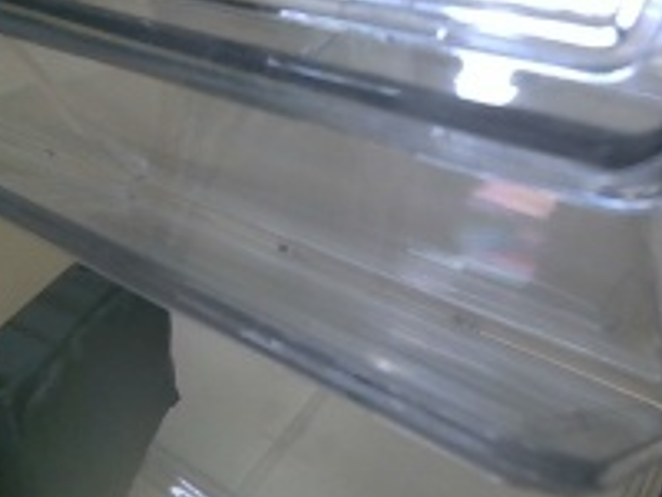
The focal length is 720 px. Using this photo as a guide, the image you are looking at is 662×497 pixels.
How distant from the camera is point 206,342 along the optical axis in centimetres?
31.2

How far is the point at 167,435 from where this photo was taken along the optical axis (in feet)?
0.93

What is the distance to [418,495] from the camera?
24.3cm

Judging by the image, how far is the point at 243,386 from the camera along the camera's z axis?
0.29 metres

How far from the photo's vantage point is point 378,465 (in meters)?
0.25

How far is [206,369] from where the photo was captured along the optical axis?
0.30 m

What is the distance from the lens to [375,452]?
0.847 ft
